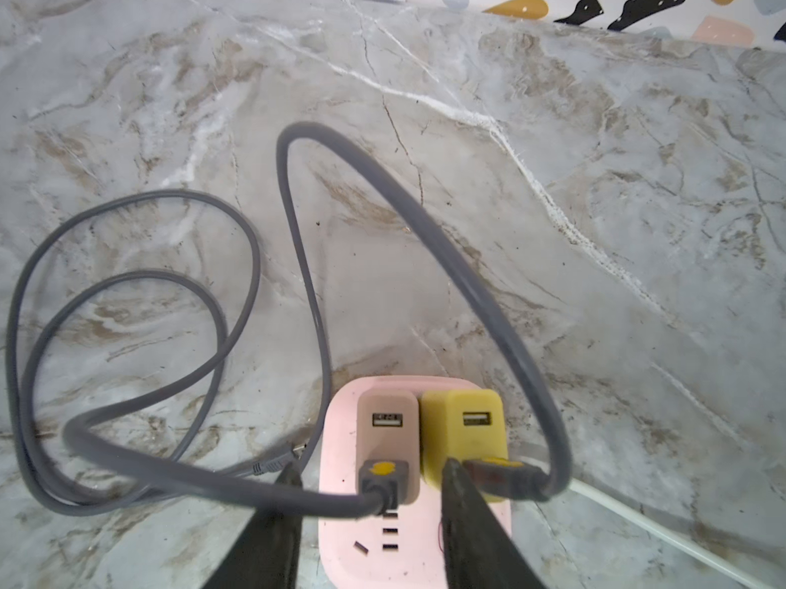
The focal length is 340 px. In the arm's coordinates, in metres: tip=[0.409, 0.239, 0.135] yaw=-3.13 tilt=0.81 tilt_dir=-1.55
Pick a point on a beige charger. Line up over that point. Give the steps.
Beige charger: at (388, 422)
Where the gripper would land: (375, 468)
Gap right in the image ≈ 0.005 m
Gap up in the image ≈ 0.013 m
Image right, in the arm's axes = (cos(yaw), sin(yaw)) = (cos(-3.13), sin(-3.13)) = (-1.000, -0.012)
Image up, in the arm's axes = (-sin(yaw), cos(yaw)) = (0.012, -1.000)
Move = gap right · image right + gap up · image up = 0.005 · (-1.000, -0.012) + 0.013 · (0.012, -1.000) = (-0.005, -0.013) m
New position = tip + move = (0.409, 0.239) + (-0.005, -0.013) = (0.404, 0.226) m
Distance to move = √((-0.005)² + (-0.013)²) = 0.014 m
Lined up before moving (within 0.02 m)? 0.014 < 0.02, so yes
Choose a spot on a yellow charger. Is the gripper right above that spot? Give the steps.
Yellow charger: at (463, 430)
Where the gripper would land: (375, 468)
Gap right in the image ≈ 0.035 m
Gap up in the image ≈ 0.011 m
Image right, in the arm's axes = (cos(yaw), sin(yaw)) = (cos(-3.13), sin(-3.13)) = (-1.000, -0.012)
Image up, in the arm's axes = (-sin(yaw), cos(yaw)) = (0.012, -1.000)
Move = gap right · image right + gap up · image up = 0.035 · (-1.000, -0.012) + 0.011 · (0.012, -1.000) = (-0.035, -0.011) m
New position = tip + move = (0.409, 0.239) + (-0.035, -0.011) = (0.374, 0.228) m
Distance to move = √((-0.035)² + (-0.011)²) = 0.037 m
Lined up (within 0.02 m)? 0.037 ≥ 0.02, so no
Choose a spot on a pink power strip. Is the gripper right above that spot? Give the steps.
Pink power strip: at (368, 555)
Where the gripper would land: (375, 468)
Gap right in the image ≈ -0.004 m
Gap up in the image ≈ -0.044 m
Image right, in the arm's axes = (cos(yaw), sin(yaw)) = (cos(-3.13), sin(-3.13)) = (-1.000, -0.012)
Image up, in the arm's axes = (-sin(yaw), cos(yaw)) = (0.012, -1.000)
Move = gap right · image right + gap up · image up = -0.004 · (-1.000, -0.012) + (-0.044) · (0.012, -1.000) = (0.003, 0.044) m
New position = tip + move = (0.409, 0.239) + (0.003, 0.044) = (0.412, 0.283) m
Distance to move = √(0.003² + 0.044²) = 0.044 m
Lined up (within 0.02 m)? 0.044 ≥ 0.02, so no
